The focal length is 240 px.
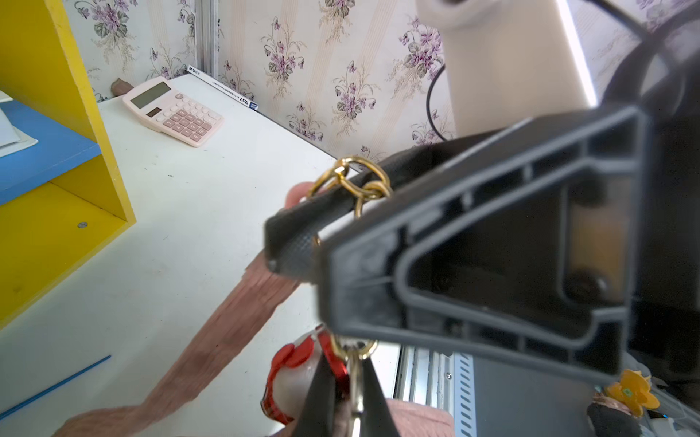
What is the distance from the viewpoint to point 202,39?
0.656 m

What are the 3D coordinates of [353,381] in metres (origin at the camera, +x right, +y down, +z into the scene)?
(0.002, 0.049, 0.078)

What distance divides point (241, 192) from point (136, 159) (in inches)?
7.16

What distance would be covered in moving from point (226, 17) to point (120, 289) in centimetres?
65.1

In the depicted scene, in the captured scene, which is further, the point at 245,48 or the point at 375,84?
the point at 245,48

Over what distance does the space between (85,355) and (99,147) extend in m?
0.214

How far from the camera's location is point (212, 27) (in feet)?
2.107

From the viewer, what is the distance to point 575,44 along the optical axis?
7.6cm

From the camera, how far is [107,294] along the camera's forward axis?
30.6cm

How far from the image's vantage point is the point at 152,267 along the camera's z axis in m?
0.343

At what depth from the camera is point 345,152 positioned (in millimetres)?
746

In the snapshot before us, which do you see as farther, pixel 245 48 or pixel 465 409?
pixel 245 48

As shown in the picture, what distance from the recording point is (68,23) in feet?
0.650

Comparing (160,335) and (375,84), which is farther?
(375,84)

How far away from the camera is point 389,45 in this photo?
56.2 centimetres

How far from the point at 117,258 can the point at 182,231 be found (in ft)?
0.270

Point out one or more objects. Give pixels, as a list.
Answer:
- pink strap (242, 310)
- plush (292, 374)

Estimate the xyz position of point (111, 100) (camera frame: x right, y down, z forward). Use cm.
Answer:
(-46.8, -21.5, 48.8)
